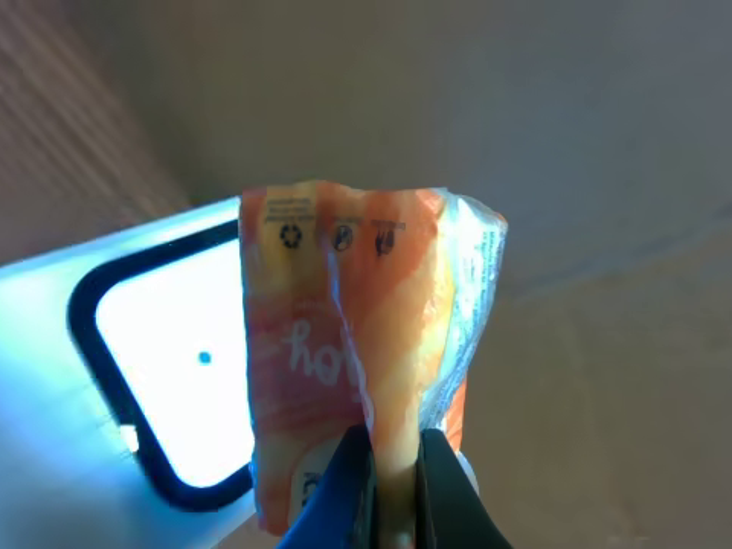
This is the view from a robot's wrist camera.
Quick one: depth of the white scanner near column 154, row 382? Roughly is fine. -> 0.13 m.
How far into the scene is the orange packet near column 360, row 321, counting from the camera? Roughly is fine. -> 0.08 m.
Could you check if the spot at column 664, row 514 is closer to the camera than 0.55 m? -> Yes.
